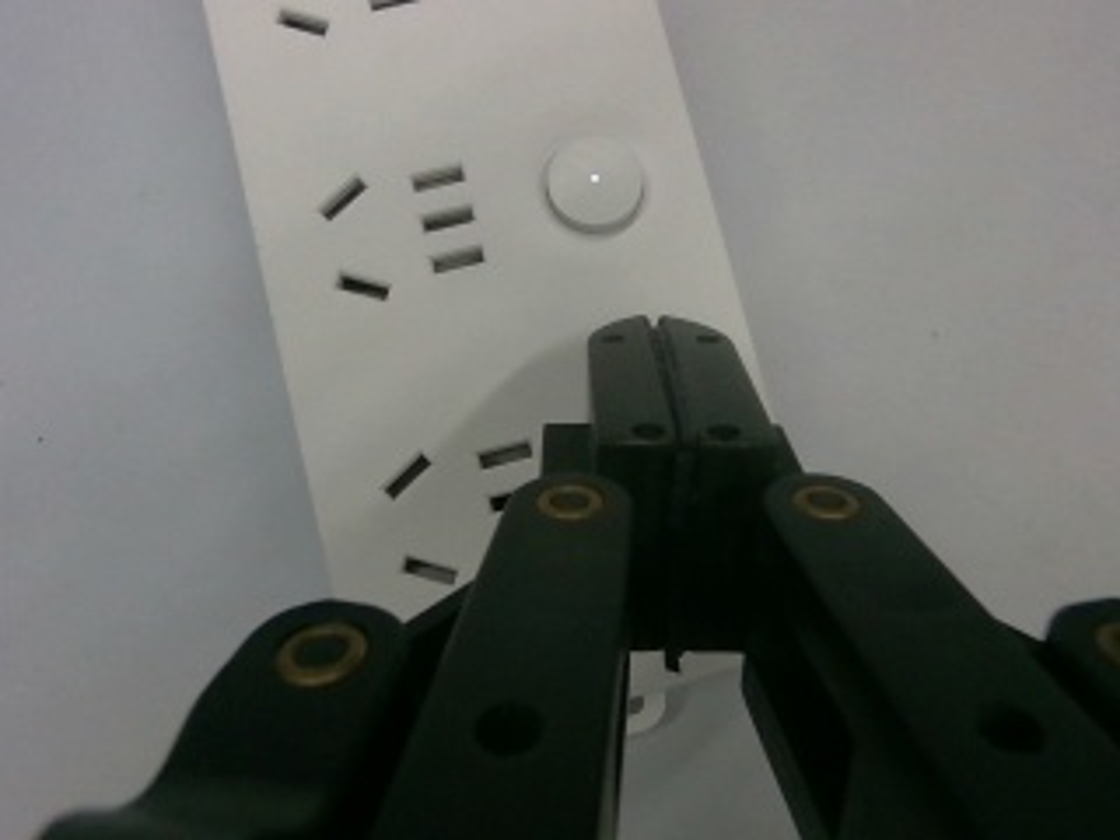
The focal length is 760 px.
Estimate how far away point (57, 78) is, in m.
0.144
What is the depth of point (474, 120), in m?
0.118
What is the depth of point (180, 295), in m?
0.140
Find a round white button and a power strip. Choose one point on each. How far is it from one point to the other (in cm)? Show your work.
Round white button: pixel (596, 183), depth ≈ 11.6 cm
Power strip: pixel (456, 264), depth ≈ 11.7 cm
Difference across the image ≈ 2.5 cm
Depth difference = 11.7 - 11.6 = 0.1 cm
Straight-line distance = √(difference across the image² + depth difference²) = √(2.5² + 0.1²) = 2.5 cm
